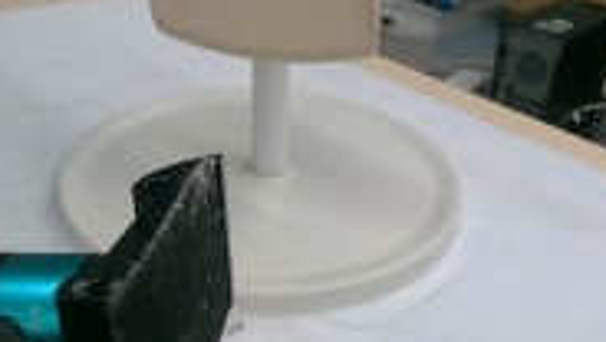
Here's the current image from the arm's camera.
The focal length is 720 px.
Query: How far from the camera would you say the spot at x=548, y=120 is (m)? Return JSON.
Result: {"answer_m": 1.70}
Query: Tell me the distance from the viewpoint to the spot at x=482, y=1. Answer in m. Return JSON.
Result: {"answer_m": 3.09}
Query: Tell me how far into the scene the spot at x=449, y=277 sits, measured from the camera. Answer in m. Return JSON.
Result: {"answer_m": 0.33}
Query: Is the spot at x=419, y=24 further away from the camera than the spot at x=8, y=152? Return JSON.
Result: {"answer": true}
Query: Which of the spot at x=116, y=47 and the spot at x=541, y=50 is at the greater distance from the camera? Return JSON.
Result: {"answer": "spot at x=541, y=50"}
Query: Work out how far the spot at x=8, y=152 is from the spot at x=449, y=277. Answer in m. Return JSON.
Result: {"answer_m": 0.25}
